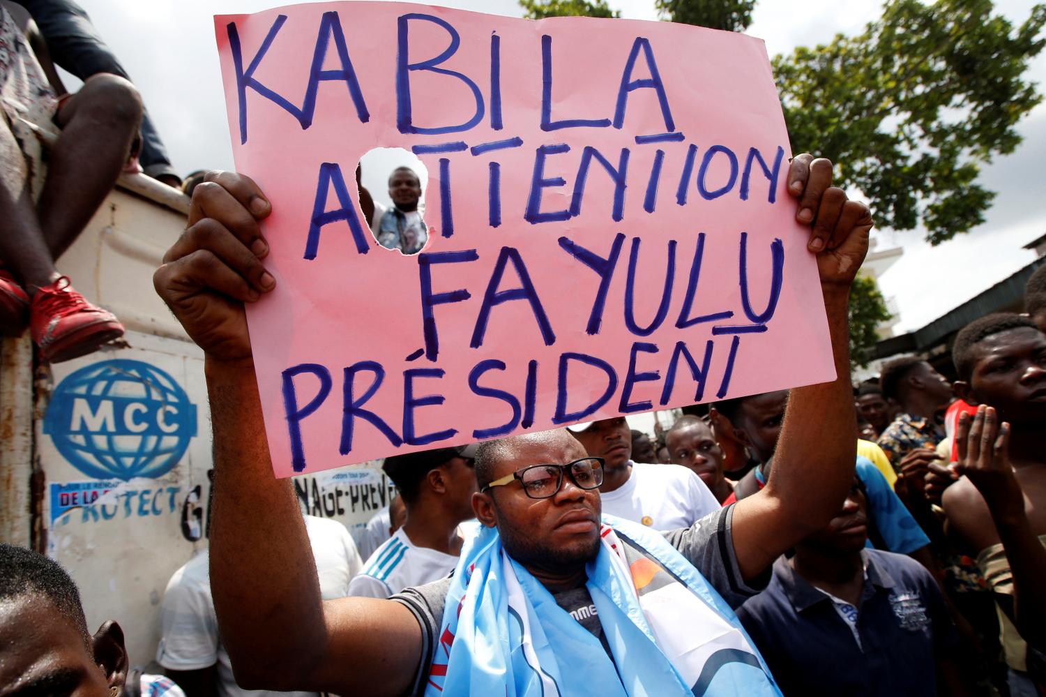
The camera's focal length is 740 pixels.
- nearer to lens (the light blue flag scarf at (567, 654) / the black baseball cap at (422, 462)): the light blue flag scarf
